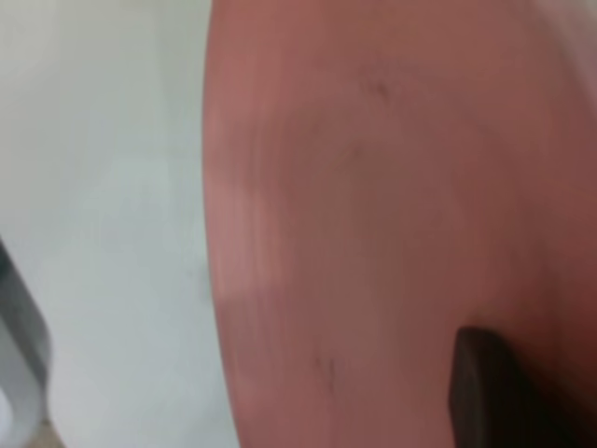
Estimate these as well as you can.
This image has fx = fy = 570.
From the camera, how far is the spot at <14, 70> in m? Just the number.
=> 0.315
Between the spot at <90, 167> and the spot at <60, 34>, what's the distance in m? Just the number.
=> 0.074
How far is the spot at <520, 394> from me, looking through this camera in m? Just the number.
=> 0.096
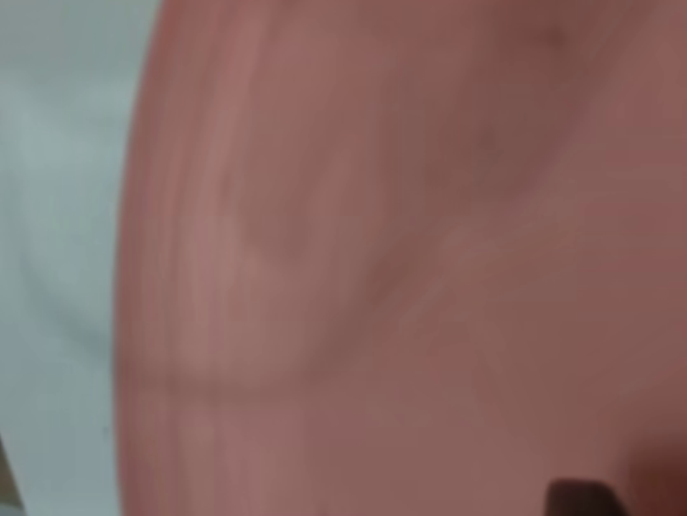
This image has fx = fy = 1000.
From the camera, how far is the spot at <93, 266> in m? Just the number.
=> 0.350
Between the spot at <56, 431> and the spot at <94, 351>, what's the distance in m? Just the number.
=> 0.029
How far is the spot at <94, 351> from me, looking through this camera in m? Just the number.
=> 0.340
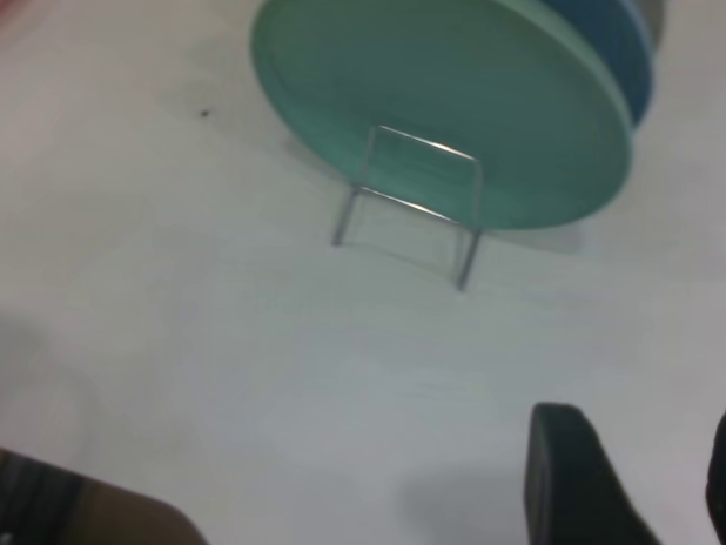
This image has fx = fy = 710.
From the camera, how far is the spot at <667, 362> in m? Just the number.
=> 0.433
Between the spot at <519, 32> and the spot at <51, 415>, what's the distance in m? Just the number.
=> 0.336
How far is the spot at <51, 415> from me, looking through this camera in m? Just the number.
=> 0.427
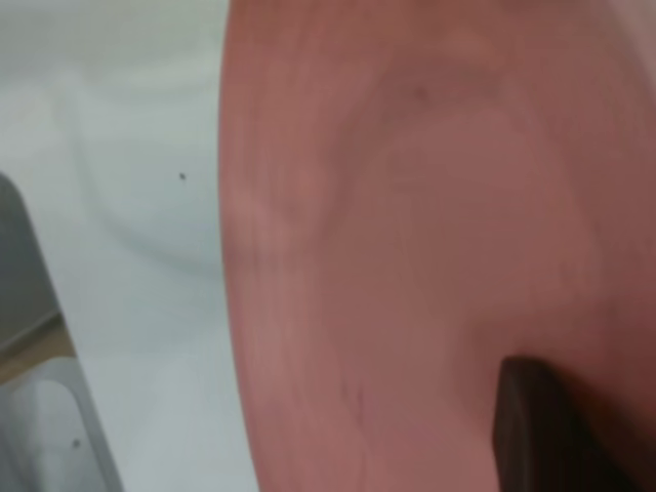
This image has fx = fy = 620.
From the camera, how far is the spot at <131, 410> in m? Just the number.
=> 0.306
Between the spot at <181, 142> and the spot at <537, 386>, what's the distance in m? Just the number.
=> 0.263
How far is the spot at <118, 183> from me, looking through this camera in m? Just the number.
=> 0.337
